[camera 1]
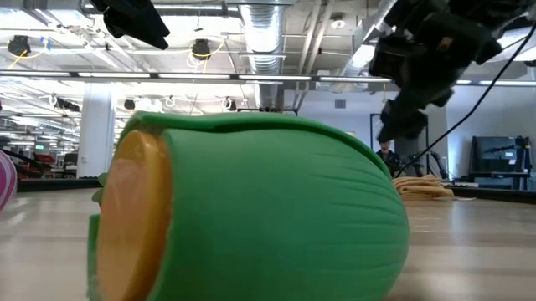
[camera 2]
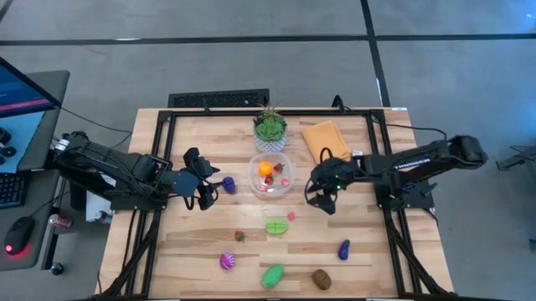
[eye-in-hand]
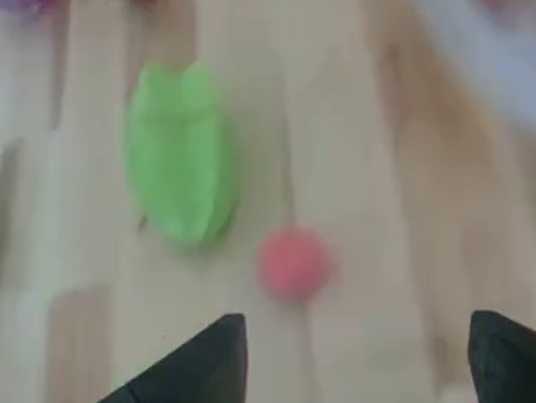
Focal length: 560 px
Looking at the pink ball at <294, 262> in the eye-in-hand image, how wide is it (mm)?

Approx. 28 mm

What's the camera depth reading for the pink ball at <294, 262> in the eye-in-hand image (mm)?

Approx. 207 mm

